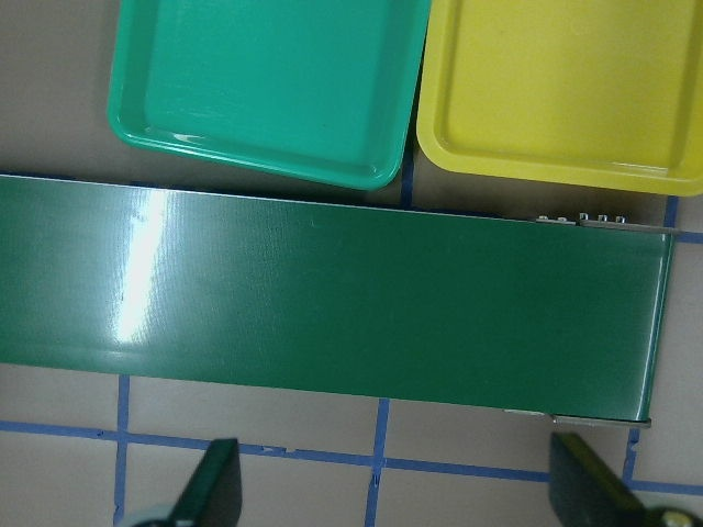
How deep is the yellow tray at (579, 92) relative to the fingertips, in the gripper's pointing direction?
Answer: The yellow tray at (579, 92) is 0.301 meters ahead.
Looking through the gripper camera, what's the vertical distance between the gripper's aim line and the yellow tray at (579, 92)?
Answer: 0.173 meters up in the tool frame.
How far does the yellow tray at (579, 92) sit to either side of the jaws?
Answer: Just about 0.182 meters to the right.
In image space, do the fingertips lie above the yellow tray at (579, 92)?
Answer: No.
